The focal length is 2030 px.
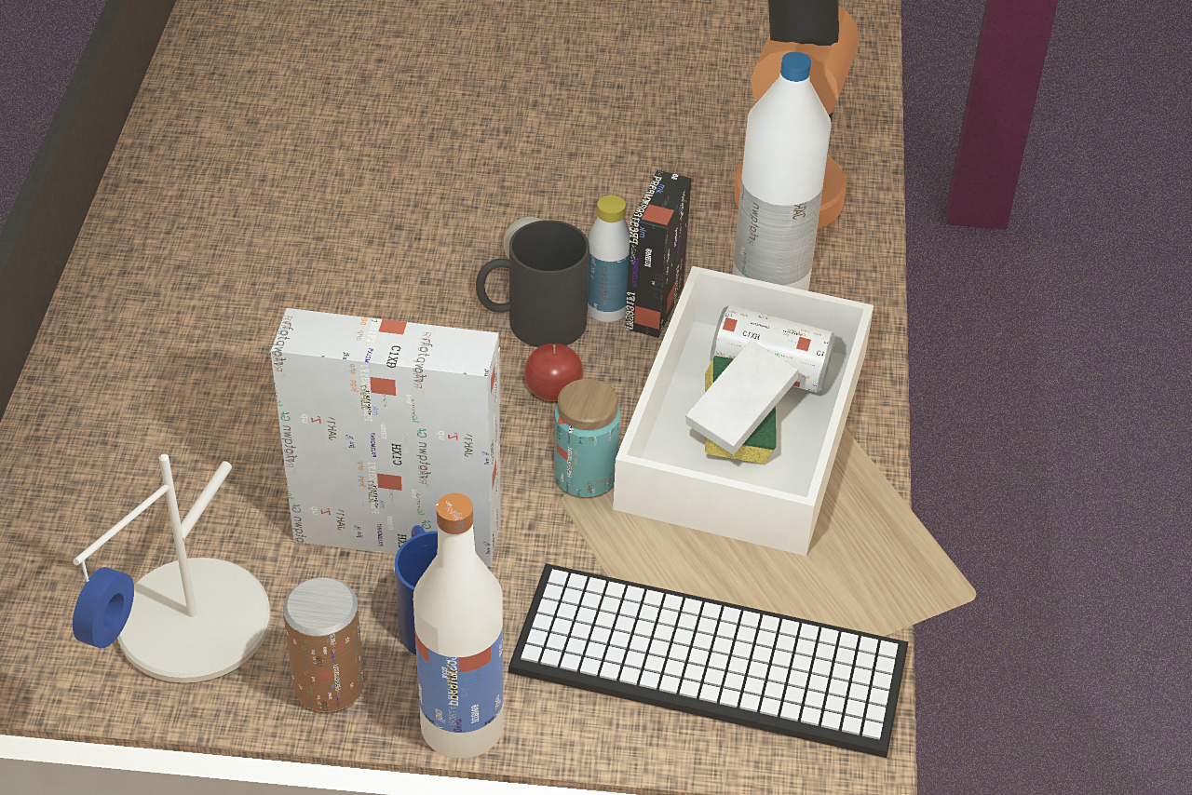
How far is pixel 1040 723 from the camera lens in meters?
2.984

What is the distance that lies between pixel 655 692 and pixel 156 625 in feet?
1.557

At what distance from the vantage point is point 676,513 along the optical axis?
6.655ft

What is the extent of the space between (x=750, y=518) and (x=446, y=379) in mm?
366

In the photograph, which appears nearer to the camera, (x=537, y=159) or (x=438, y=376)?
(x=438, y=376)

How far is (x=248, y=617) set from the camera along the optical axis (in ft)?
6.320

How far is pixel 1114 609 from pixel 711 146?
3.721 ft

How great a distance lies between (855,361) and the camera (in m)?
2.105

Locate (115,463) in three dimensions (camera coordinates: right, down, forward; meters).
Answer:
(-0.492, 0.067, 2.079)

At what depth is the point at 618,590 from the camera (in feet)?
6.422

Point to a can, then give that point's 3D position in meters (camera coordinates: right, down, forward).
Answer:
(778, 341), at (0.191, -0.059, 2.120)

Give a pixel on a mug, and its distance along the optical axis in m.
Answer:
(541, 292), 2.156 m

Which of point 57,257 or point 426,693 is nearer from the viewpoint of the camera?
point 426,693

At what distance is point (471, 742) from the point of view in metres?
1.822

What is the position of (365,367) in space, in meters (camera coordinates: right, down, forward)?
(-0.207, -0.027, 1.820)

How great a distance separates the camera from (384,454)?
74.81 inches

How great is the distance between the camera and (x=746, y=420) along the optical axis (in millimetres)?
2036

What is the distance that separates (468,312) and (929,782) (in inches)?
43.68

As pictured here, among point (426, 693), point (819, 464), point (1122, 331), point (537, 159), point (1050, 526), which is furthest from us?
point (1122, 331)
